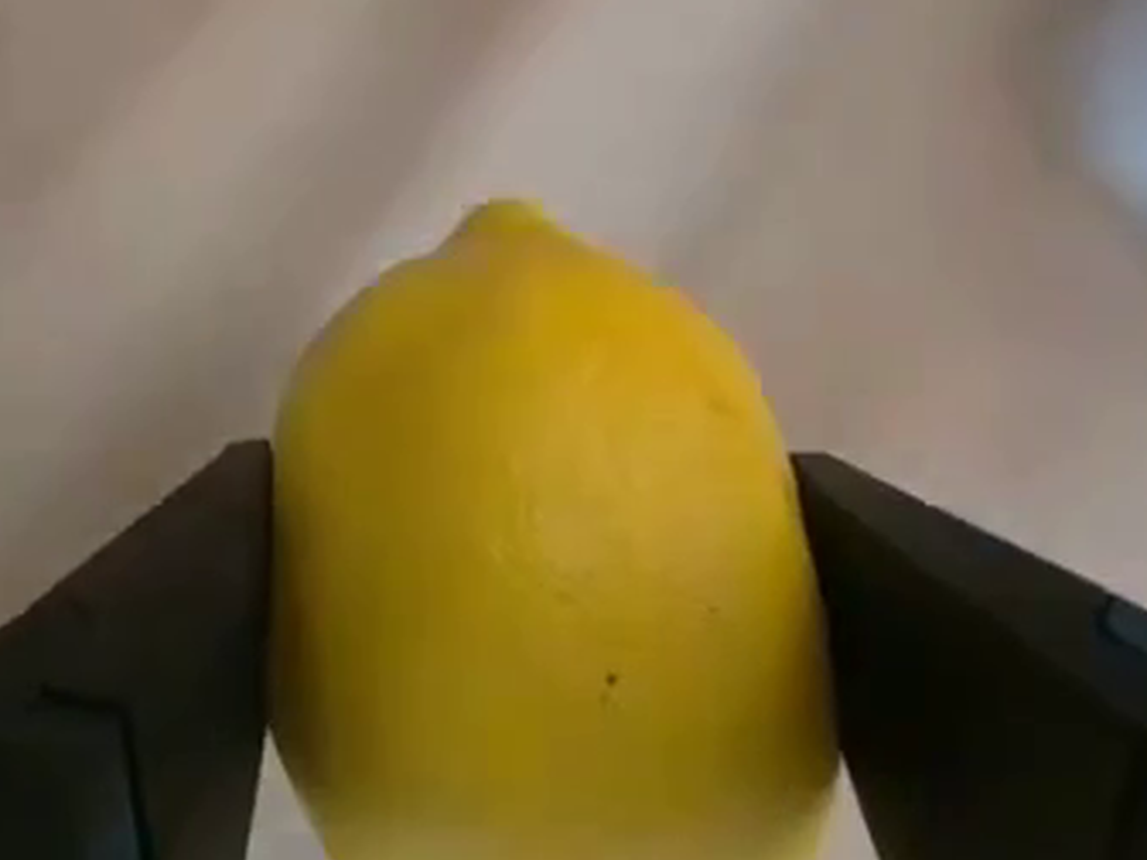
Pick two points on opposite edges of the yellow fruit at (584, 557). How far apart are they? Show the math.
Actual span ~ 4.2 cm
Endpoints: (278, 557), (807, 557)
Apparent span = 807 - 278 = 529 px
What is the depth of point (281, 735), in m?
0.088
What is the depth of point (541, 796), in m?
0.079
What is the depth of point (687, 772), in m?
0.080
